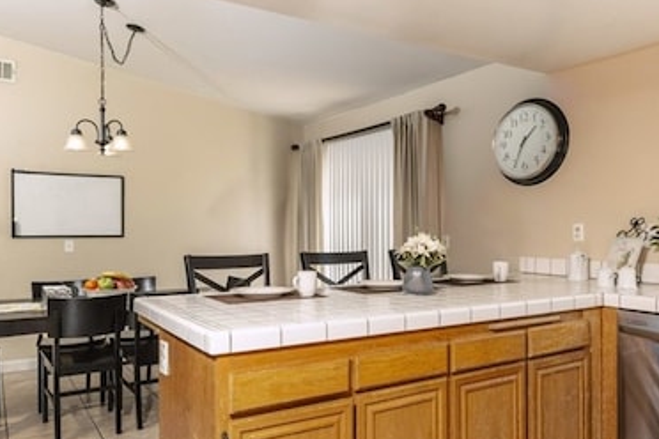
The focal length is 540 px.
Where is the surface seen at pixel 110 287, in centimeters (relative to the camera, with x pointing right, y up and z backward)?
(-156, -49, -382)

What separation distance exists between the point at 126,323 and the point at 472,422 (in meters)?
2.60

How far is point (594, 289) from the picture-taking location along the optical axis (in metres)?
2.66

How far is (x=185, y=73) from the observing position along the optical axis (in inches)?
203

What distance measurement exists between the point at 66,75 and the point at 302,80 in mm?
2246

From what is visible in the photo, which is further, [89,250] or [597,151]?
[89,250]

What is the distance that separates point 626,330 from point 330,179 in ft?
12.4

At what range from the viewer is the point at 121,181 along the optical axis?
17.5 feet

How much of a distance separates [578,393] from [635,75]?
71.3 inches

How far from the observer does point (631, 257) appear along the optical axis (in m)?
2.95

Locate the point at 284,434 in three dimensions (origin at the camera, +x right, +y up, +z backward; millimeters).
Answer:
(-137, -656, -1602)

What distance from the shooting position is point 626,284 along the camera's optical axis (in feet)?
8.78

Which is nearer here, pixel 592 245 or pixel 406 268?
pixel 406 268

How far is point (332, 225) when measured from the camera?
579 cm

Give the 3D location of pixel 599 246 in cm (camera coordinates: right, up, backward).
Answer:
(160, -17, -318)

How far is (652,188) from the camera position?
2940mm

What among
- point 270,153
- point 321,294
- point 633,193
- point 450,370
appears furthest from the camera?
point 270,153

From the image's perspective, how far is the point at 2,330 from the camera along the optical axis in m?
3.18

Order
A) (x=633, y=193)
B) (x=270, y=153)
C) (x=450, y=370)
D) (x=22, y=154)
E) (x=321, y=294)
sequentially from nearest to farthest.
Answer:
(x=450, y=370), (x=321, y=294), (x=633, y=193), (x=22, y=154), (x=270, y=153)

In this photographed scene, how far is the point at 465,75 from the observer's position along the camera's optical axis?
413 cm

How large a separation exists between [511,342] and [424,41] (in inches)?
64.9

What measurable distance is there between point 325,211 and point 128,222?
2016 millimetres

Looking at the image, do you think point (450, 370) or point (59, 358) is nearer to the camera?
point (450, 370)
